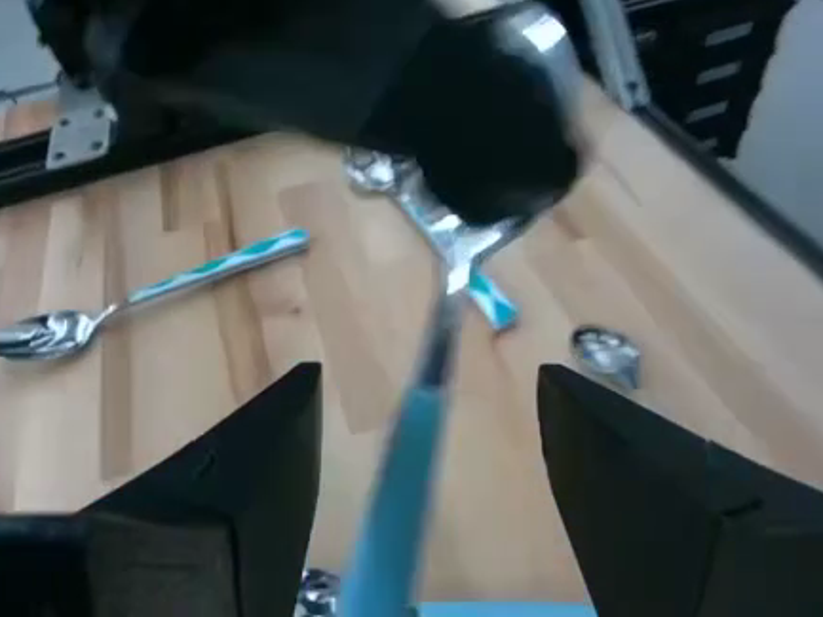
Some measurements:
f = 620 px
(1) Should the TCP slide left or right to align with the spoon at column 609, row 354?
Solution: right
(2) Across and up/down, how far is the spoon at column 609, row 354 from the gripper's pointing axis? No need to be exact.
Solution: right by 11 cm, down by 9 cm
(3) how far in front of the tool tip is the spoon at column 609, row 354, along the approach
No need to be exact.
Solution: 19 cm
